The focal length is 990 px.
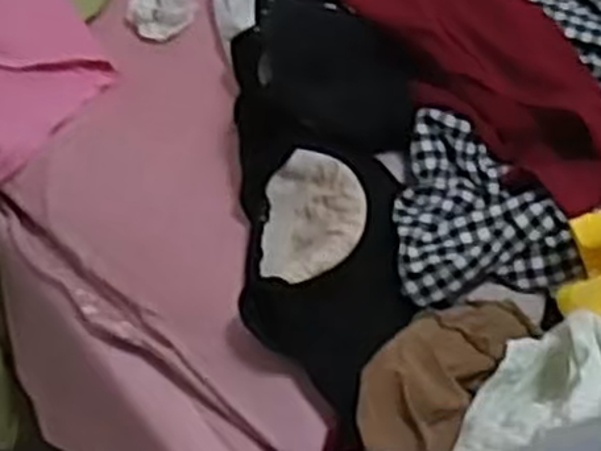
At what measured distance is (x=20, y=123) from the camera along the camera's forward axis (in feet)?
3.185

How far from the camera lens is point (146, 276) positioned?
88.4 cm

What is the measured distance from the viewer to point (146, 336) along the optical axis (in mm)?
860

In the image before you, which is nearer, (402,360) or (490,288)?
(402,360)

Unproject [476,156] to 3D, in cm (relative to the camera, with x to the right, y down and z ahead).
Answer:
(14.1, -5.5, 78.6)

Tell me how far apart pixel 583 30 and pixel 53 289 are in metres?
0.507

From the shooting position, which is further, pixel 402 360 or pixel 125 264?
pixel 125 264

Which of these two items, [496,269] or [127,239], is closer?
[496,269]

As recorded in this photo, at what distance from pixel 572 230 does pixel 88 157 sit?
46.1cm

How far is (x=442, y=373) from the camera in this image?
2.274 ft

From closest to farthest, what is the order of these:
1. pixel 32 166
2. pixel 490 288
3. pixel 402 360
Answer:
pixel 402 360, pixel 490 288, pixel 32 166

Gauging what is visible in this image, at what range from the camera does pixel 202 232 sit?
880 mm

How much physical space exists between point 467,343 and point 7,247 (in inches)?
18.42

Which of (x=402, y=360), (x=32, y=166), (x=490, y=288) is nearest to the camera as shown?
(x=402, y=360)

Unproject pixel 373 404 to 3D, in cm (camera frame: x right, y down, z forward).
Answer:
(5.0, 11.8, 66.6)

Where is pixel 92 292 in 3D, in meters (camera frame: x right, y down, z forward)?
(-0.172, 0.056, 0.904)

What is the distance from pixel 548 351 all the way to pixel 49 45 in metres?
0.570

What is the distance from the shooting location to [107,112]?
975 mm

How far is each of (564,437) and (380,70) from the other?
43.9 cm

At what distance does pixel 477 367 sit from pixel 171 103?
1.363 ft

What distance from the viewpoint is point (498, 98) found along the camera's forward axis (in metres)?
0.770

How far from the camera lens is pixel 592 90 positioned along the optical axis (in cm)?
76.4

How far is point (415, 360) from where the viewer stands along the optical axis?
683mm
